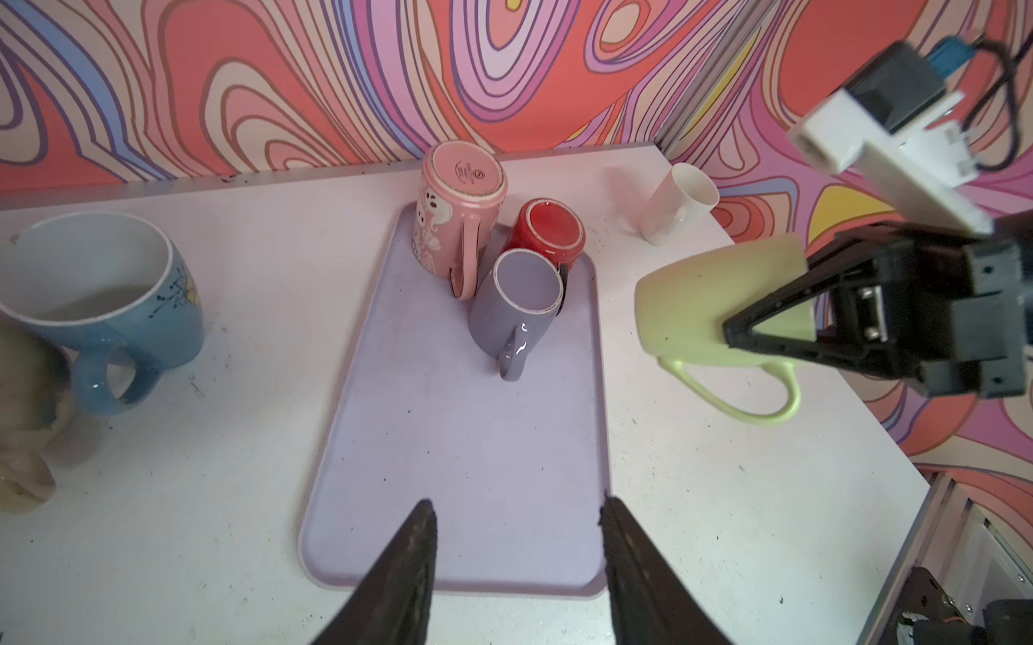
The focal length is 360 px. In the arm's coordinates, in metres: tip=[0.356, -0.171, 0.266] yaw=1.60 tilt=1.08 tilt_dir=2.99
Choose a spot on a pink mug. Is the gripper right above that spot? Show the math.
Pink mug: pixel (460, 224)
Spot straight below the gripper: (416, 560)
Gap right in the image ≈ -0.004 m
Gap up in the image ≈ 0.258 m
Image right, in the arm's axes = (cos(yaw), sin(yaw)) = (cos(1.60), sin(1.60)) = (-0.029, 1.000)
Image up, in the arm's axes = (-sin(yaw), cos(yaw)) = (-1.000, -0.029)
Move = gap right * image right + gap up * image up = -0.004 * (-0.029, 1.000) + 0.258 * (-1.000, -0.029) = (-0.258, -0.011) m
New position = tip + move = (0.356, -0.171) + (-0.258, -0.011) = (0.098, -0.182) m
Distance to move = sqrt((-0.258)^2 + (-0.011)^2) = 0.258 m
Lined up (within 0.02 m)? 0.258 >= 0.02, so no
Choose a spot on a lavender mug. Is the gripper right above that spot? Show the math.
Lavender mug: pixel (517, 301)
Spot straight below the gripper: (416, 560)
Gap right in the image ≈ 0.057 m
Gap up in the image ≈ 0.189 m
Image right, in the arm's axes = (cos(yaw), sin(yaw)) = (cos(1.60), sin(1.60)) = (-0.029, 1.000)
Image up, in the arm's axes = (-sin(yaw), cos(yaw)) = (-1.000, -0.029)
Move = gap right * image right + gap up * image up = 0.057 * (-0.029, 1.000) + 0.189 * (-1.000, -0.029) = (-0.191, 0.052) m
New position = tip + move = (0.356, -0.171) + (-0.191, 0.052) = (0.165, -0.119) m
Distance to move = sqrt((-0.191)^2 + 0.052^2) = 0.198 m
Lined up (within 0.02 m)? 0.198 >= 0.02, so no
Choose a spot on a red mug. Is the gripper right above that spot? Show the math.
Red mug: pixel (551, 231)
Spot straight below the gripper: (416, 560)
Gap right in the image ≈ 0.094 m
Gap up in the image ≈ 0.284 m
Image right, in the arm's axes = (cos(yaw), sin(yaw)) = (cos(1.60), sin(1.60)) = (-0.029, 1.000)
Image up, in the arm's axes = (-sin(yaw), cos(yaw)) = (-1.000, -0.029)
Move = gap right * image right + gap up * image up = 0.094 * (-0.029, 1.000) + 0.284 * (-1.000, -0.029) = (-0.287, 0.086) m
New position = tip + move = (0.356, -0.171) + (-0.287, 0.086) = (0.069, -0.085) m
Distance to move = sqrt((-0.287)^2 + 0.086^2) = 0.300 m
Lined up (within 0.02 m)? 0.300 >= 0.02, so no
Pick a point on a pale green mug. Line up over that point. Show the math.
Pale green mug: pixel (705, 301)
Spot straight below the gripper: (416, 560)
Gap right in the image ≈ 0.145 m
Gap up in the image ≈ 0.128 m
Image right, in the arm's axes = (cos(yaw), sin(yaw)) = (cos(1.60), sin(1.60)) = (-0.029, 1.000)
Image up, in the arm's axes = (-sin(yaw), cos(yaw)) = (-1.000, -0.029)
Move = gap right * image right + gap up * image up = 0.145 * (-0.029, 1.000) + 0.128 * (-1.000, -0.029) = (-0.132, 0.141) m
New position = tip + move = (0.356, -0.171) + (-0.132, 0.141) = (0.224, -0.030) m
Distance to move = sqrt((-0.132)^2 + 0.141^2) = 0.193 m
Lined up before moving (within 0.02 m)? 0.193 >= 0.02, so no
